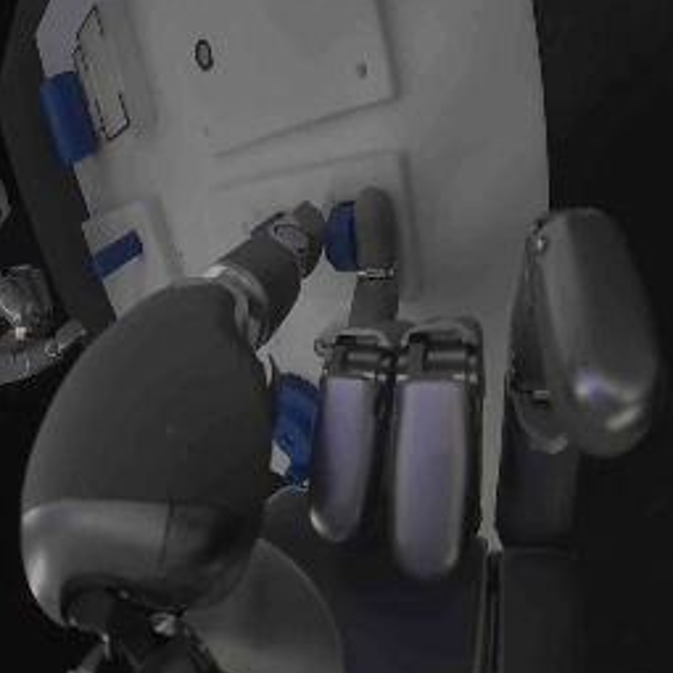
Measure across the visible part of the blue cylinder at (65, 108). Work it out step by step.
Physical size ~ 5.9 cm
Endpoints: (56, 78), (81, 158)
Apparent size = sqrt((81 - 56)**2 + (158 - 78)**2) = 84 px
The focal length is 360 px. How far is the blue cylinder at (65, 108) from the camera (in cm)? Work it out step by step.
Depth = focal length * physical size / apparent size = 360 * 5.9 / 84 = 25.3 cm
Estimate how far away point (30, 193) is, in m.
0.506
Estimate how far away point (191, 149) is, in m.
0.201
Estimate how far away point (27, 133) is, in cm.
41.5
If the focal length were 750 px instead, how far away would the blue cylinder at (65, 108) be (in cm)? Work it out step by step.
Depth = focal length * physical size / apparent size = 750 * 5.9 / 84 = 52.7 cm
